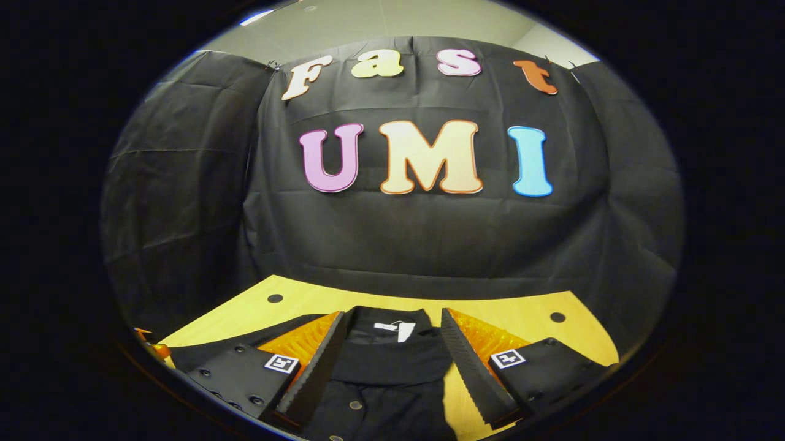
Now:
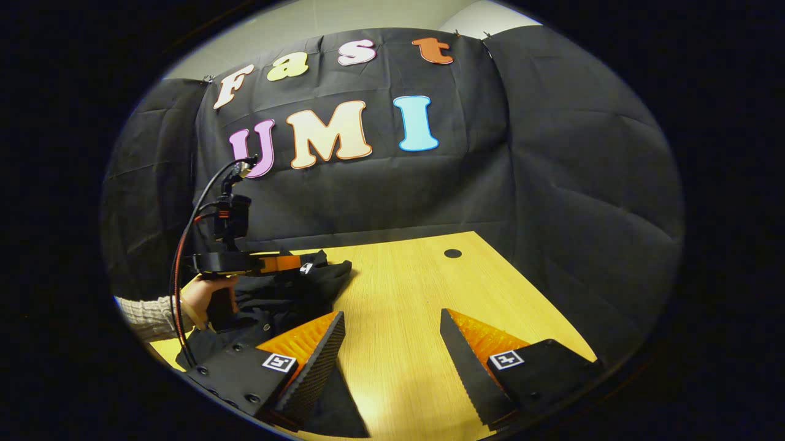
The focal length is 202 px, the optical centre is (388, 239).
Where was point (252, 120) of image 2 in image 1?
[333, 120]
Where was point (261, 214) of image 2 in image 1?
[327, 237]
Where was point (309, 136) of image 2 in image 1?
[408, 154]
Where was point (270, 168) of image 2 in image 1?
[351, 185]
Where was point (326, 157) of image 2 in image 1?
[427, 185]
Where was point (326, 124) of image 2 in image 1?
[431, 143]
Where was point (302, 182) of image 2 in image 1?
[388, 209]
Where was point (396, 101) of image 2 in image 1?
[511, 131]
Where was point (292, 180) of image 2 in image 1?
[377, 206]
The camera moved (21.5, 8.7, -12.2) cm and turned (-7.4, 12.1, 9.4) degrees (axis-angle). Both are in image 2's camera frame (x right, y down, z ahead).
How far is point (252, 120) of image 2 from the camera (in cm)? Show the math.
Same point in image 1: (333, 120)
Lens distortion: too large to triangulate
Depth by eye ≈ 66.1 cm
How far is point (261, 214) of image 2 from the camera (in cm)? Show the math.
Same point in image 1: (327, 237)
Lens distortion: too large to triangulate
Depth by eye ≈ 85.9 cm
